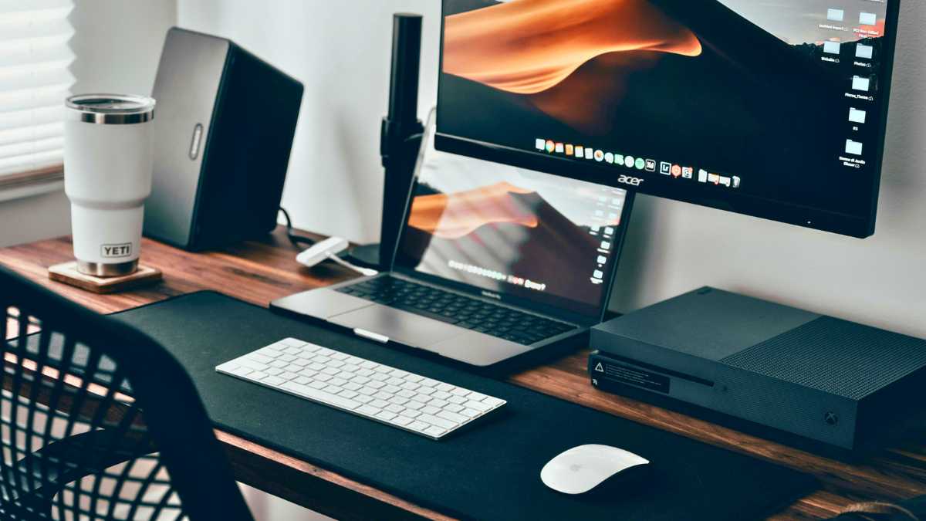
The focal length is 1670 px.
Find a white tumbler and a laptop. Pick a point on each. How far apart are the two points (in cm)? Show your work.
White tumbler: pixel (108, 179), depth ~ 191.8 cm
Laptop: pixel (484, 262), depth ~ 195.1 cm
Gap across the image ~ 44.2 cm
Depth gap = 195.1 - 191.8 = 3.3 cm
Straight-line distance = sqrt(gap across the image**2 + depth gap**2) = sqrt(44.2**2 + 3.3**2) = 44.3 cm
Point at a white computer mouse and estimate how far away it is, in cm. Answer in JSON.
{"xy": [587, 467], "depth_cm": 152.2}
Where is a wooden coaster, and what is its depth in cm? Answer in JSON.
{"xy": [101, 282], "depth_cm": 194.1}
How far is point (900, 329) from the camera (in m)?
1.791
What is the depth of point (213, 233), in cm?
211.4
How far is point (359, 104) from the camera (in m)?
2.203
